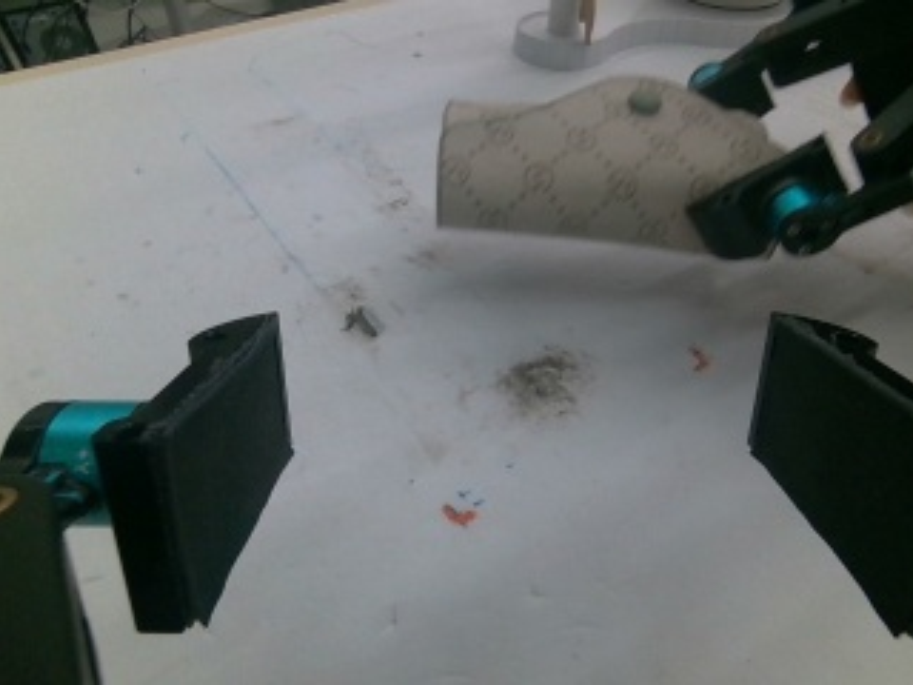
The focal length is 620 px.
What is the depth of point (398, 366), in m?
0.205
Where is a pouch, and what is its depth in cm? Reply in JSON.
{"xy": [589, 164], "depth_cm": 19.2}
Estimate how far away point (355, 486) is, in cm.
17.4
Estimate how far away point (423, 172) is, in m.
0.286
